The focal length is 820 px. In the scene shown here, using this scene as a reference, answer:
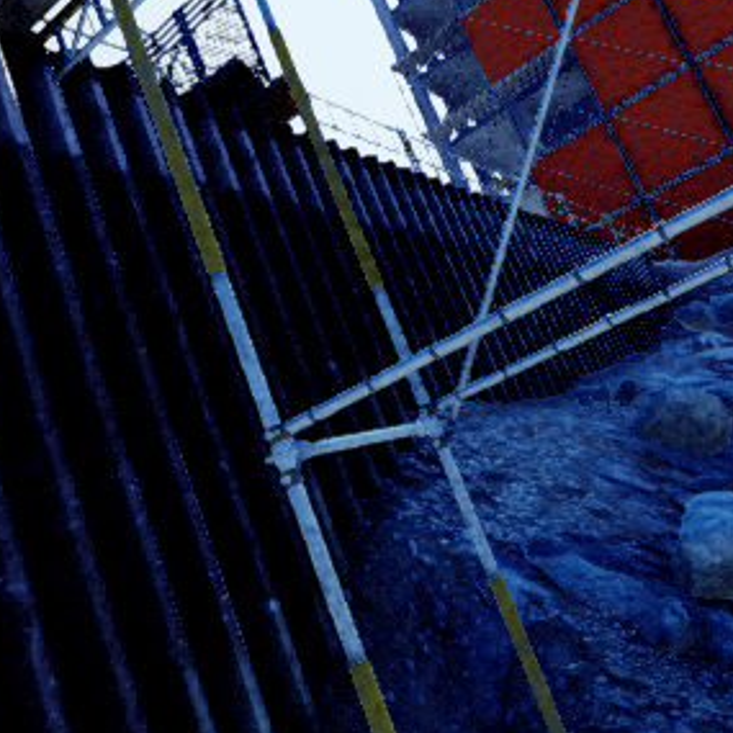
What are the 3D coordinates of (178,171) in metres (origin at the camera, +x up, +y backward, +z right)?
(1.00, -4.22, -0.94)

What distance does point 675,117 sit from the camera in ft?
107

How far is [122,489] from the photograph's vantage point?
595 centimetres

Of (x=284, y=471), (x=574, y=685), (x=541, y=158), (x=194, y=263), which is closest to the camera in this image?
(x=284, y=471)

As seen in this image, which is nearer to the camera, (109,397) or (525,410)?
(109,397)

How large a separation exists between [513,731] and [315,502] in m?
2.55

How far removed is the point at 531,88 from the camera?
3829cm

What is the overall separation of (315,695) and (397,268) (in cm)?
590

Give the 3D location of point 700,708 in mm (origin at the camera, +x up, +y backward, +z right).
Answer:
(-2346, -5638, 2320)

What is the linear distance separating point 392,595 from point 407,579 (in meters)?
0.21

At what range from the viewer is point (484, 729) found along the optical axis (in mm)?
6224

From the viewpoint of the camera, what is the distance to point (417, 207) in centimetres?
1246

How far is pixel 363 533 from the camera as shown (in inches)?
308

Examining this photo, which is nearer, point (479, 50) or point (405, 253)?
point (405, 253)

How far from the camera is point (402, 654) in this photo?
6.84 metres

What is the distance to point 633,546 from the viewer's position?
7758mm

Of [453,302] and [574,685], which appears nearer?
[574,685]

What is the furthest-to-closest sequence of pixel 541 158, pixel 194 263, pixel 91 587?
pixel 541 158 > pixel 194 263 > pixel 91 587

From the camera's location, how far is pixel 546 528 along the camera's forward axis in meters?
7.97

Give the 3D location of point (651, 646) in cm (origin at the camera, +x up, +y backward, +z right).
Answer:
(-217, -636, 224)

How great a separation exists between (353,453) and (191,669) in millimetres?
3096

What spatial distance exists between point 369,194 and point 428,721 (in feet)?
23.0

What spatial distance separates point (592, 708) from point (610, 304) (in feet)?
46.7
